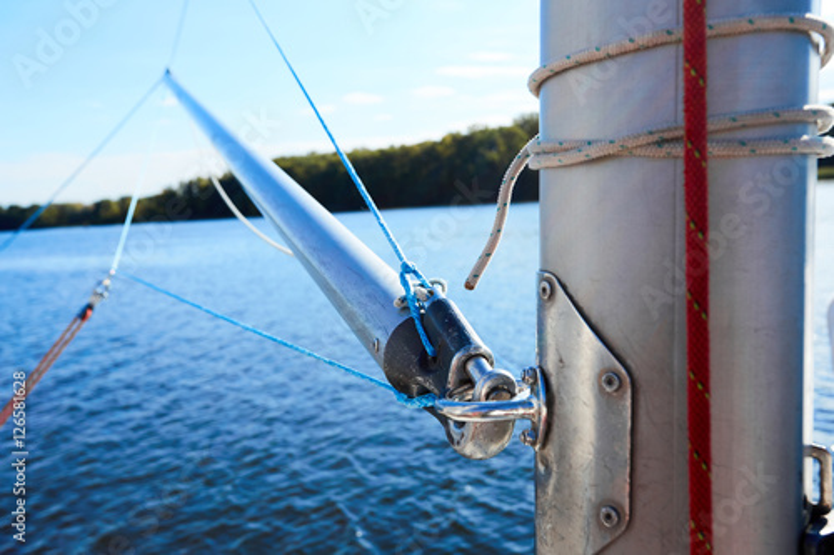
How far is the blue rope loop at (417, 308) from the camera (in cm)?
54.4
